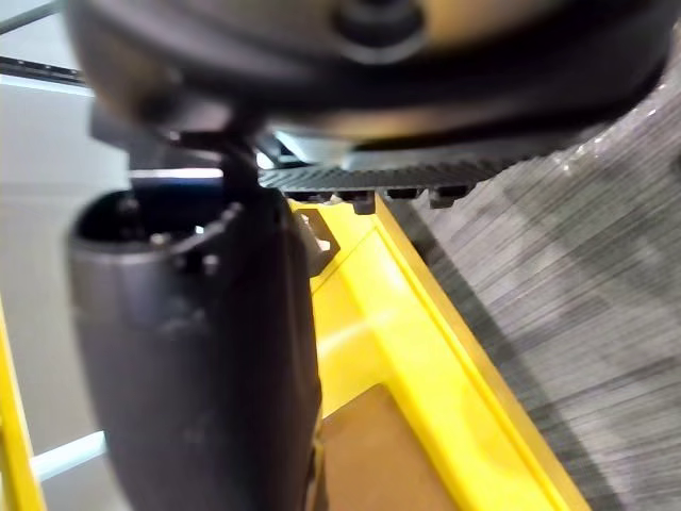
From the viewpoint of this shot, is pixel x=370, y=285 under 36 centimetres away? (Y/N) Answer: N
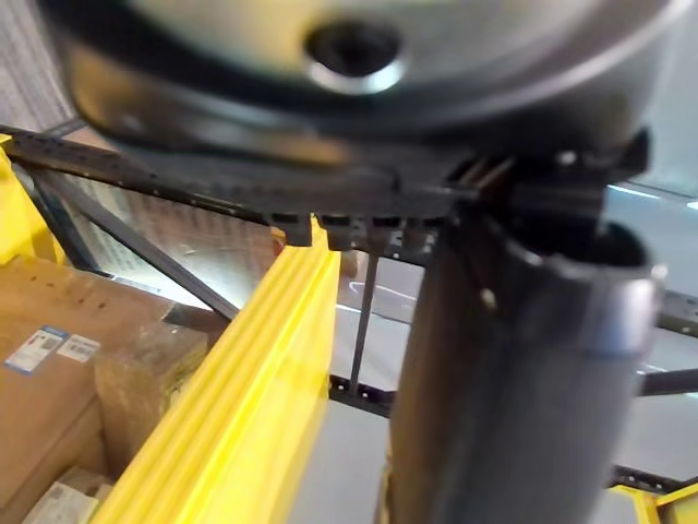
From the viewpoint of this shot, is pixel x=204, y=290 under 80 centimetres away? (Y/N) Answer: Y
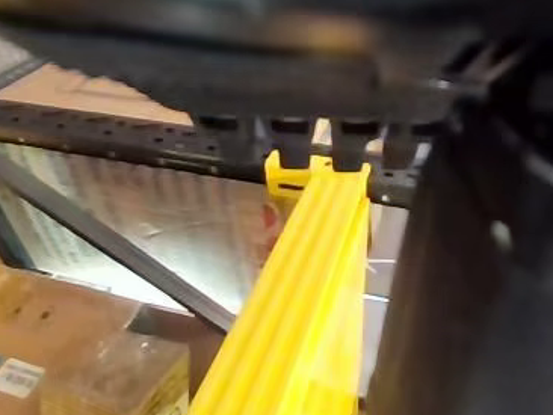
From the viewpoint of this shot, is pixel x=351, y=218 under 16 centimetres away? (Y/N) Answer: N
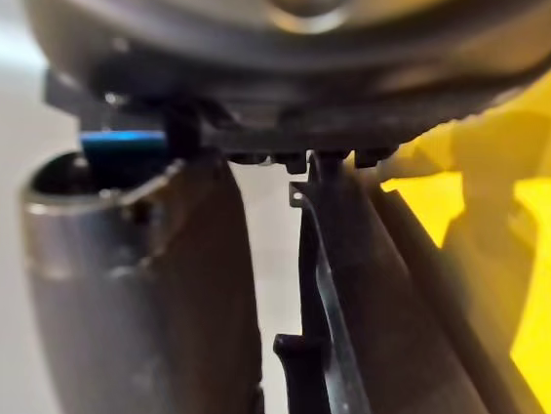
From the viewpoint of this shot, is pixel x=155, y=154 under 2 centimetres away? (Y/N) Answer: N
